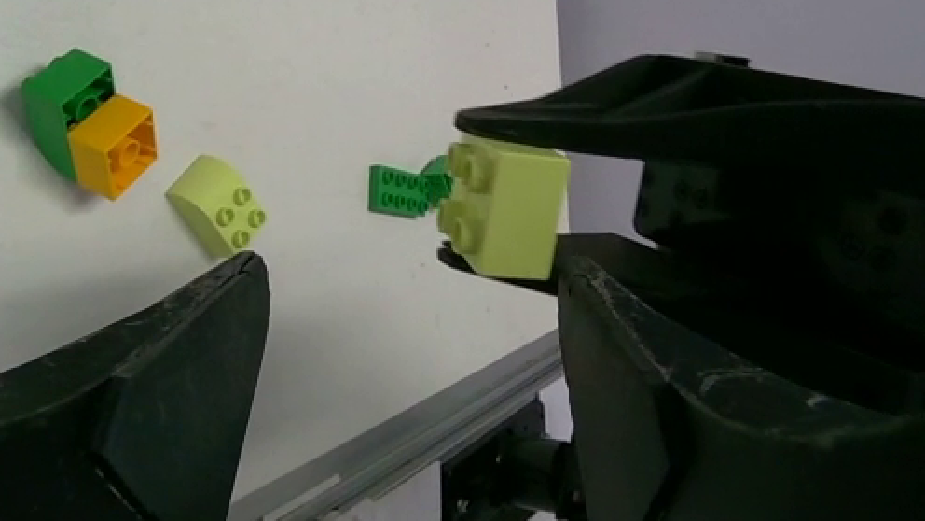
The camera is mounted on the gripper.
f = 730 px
What is the depth value of the yellow-green lego at (498, 217)? 7.1in
Planning a pinch grasp on the yellow-green lego at (498, 217): how wide is it? 1.2in
